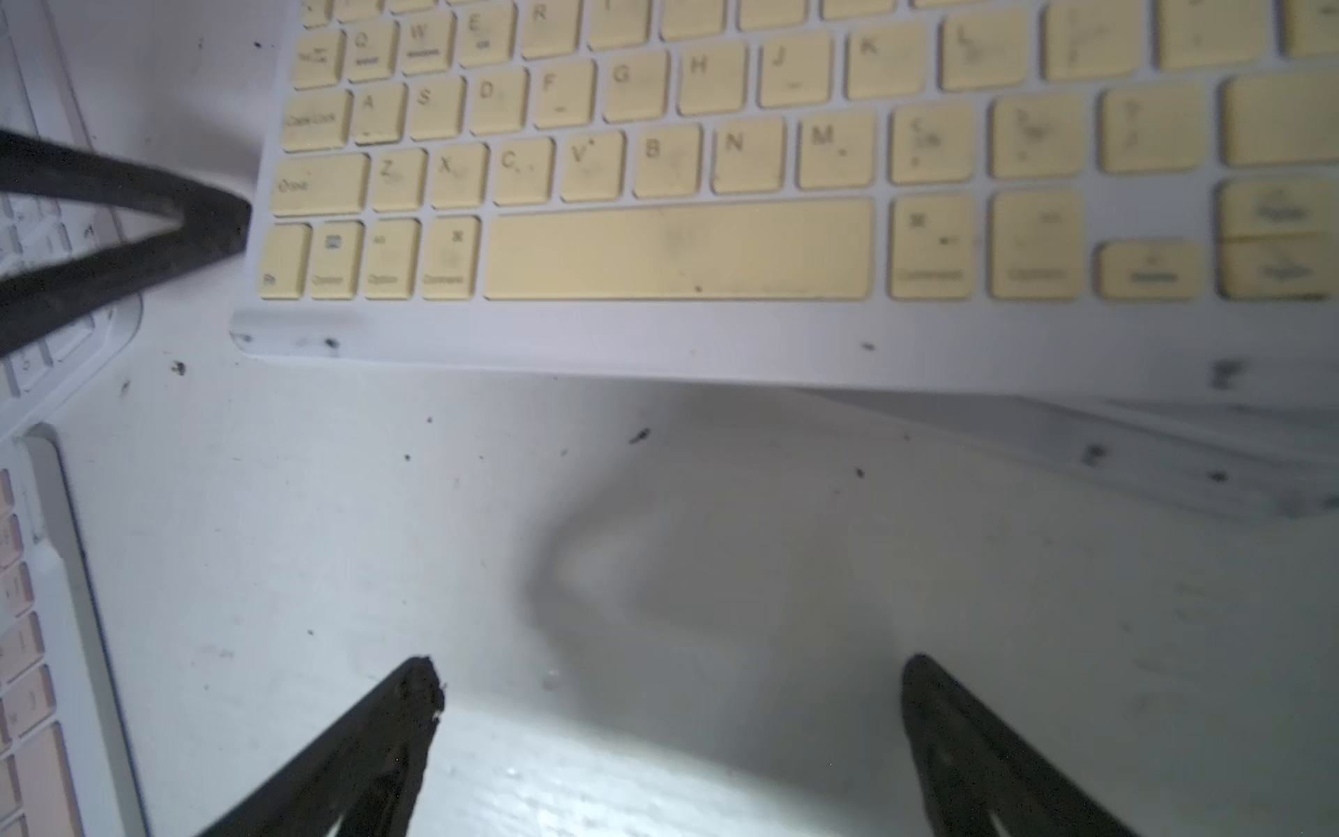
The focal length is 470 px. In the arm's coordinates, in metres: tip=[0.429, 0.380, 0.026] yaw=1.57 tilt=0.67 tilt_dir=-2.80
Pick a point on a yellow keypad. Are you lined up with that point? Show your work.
Yellow keypad: at (932, 271)
Where the gripper would land if lowered vertically: (683, 661)
Error right in the picture ≈ 0.050 m
Error up in the picture ≈ 0.071 m
Picture right, in the arm's axes = (cos(yaw), sin(yaw)) = (cos(1.57), sin(1.57)) = (0.001, 1.000)
Picture up, in the arm's axes = (-sin(yaw), cos(yaw)) = (-1.000, 0.001)
Move = error right × picture right + error up × picture up = 0.050 × (0.001, 1.000) + 0.071 × (-1.000, 0.001) = (-0.071, 0.050) m
New position = tip + move = (0.429, 0.380) + (-0.071, 0.050) = (0.358, 0.430) m
Distance to move = √((-0.071)² + 0.050²) = 0.087 m
Lined up (within 0.02 m)? 0.087 ≥ 0.02, so no
